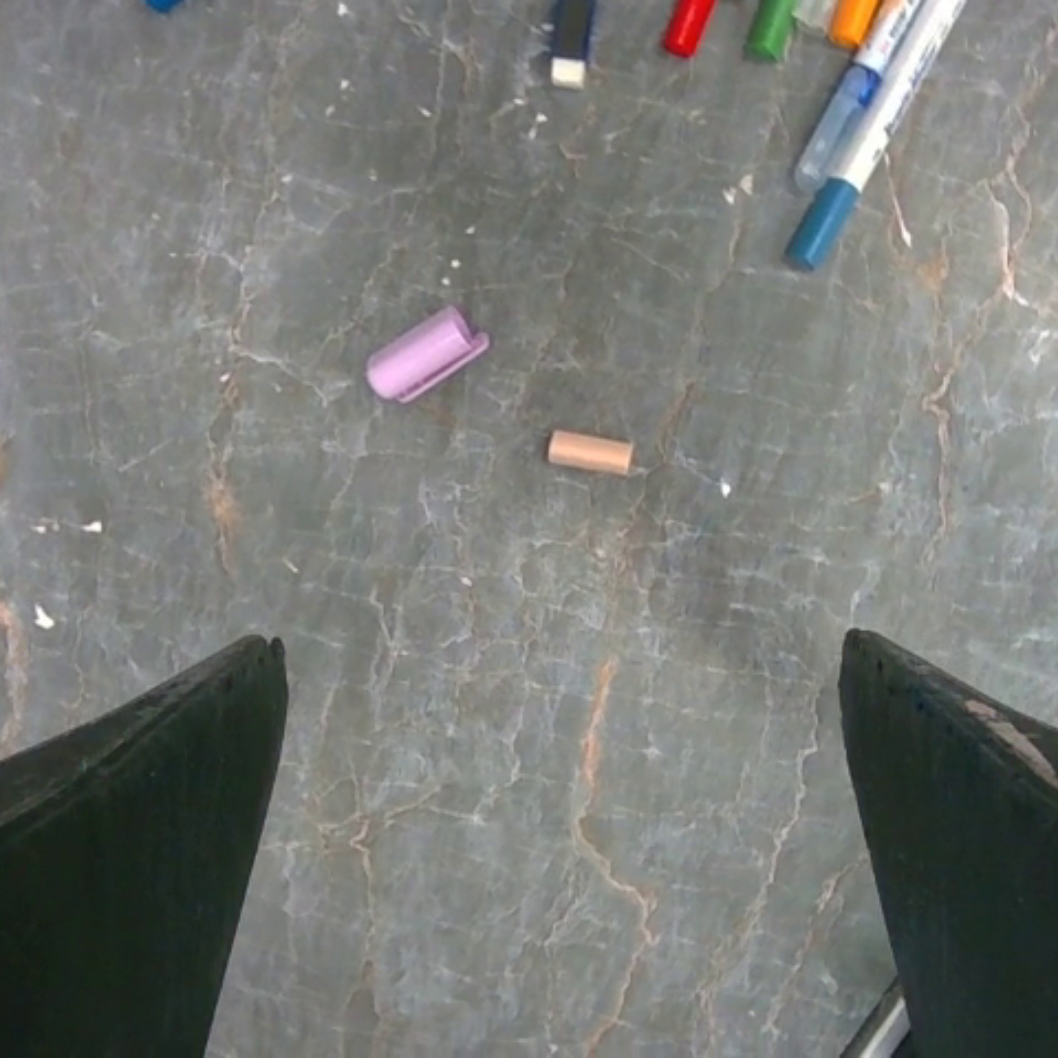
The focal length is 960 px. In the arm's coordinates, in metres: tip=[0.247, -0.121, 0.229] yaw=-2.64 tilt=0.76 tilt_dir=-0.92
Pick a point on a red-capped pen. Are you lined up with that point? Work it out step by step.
Red-capped pen: at (682, 49)
Spot straight below the gripper: (645, 504)
Gap right in the picture ≈ 0.013 m
Gap up in the picture ≈ 0.161 m
Picture right, in the arm's axes = (cos(yaw), sin(yaw)) = (cos(-2.64), sin(-2.64)) = (-0.877, -0.481)
Picture up, in the arm's axes = (-sin(yaw), cos(yaw)) = (0.481, -0.877)
Move = gap right · picture right + gap up · picture up = 0.013 · (-0.877, -0.481) + 0.161 · (0.481, -0.877) = (0.066, -0.147) m
Target = tip + move = (0.247, -0.121) + (0.066, -0.147) = (0.313, -0.268) m
Distance to move = √(0.066² + (-0.147)²) = 0.161 m
Lined up (within 0.02 m)? 0.161 ≥ 0.02, so no
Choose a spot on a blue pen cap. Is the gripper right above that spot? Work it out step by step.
Blue pen cap: at (812, 243)
Spot straight below the gripper: (645, 504)
Gap right in the picture ≈ 0.059 m
Gap up in the picture ≈ 0.093 m
Picture right, in the arm's axes = (cos(yaw), sin(yaw)) = (cos(-2.64), sin(-2.64)) = (-0.877, -0.481)
Picture up, in the arm's axes = (-sin(yaw), cos(yaw)) = (0.481, -0.877)
Move = gap right · picture right + gap up · picture up = 0.059 · (-0.877, -0.481) + 0.093 · (0.481, -0.877) = (-0.007, -0.110) m
Target = tip + move = (0.247, -0.121) + (-0.007, -0.110) = (0.240, -0.231) m
Distance to move = √((-0.007)² + (-0.110)²) = 0.110 m
Lined up (within 0.02 m)? 0.110 ≥ 0.02, so no
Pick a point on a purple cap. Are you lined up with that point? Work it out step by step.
Purple cap: at (441, 342)
Spot straight below the gripper: (645, 504)
Gap right in the picture ≈ -0.072 m
Gap up in the picture ≈ 0.060 m
Picture right, in the arm's axes = (cos(yaw), sin(yaw)) = (cos(-2.64), sin(-2.64)) = (-0.877, -0.481)
Picture up, in the arm's axes = (-sin(yaw), cos(yaw)) = (0.481, -0.877)
Move = gap right · picture right + gap up · picture up = -0.072 · (-0.877, -0.481) + 0.060 · (0.481, -0.877) = (0.092, -0.018) m
Target = tip + move = (0.247, -0.121) + (0.092, -0.018) = (0.339, -0.139) m
Distance to move = √(0.092² + (-0.018)²) = 0.094 m
Lined up (within 0.02 m)? 0.094 ≥ 0.02, so no
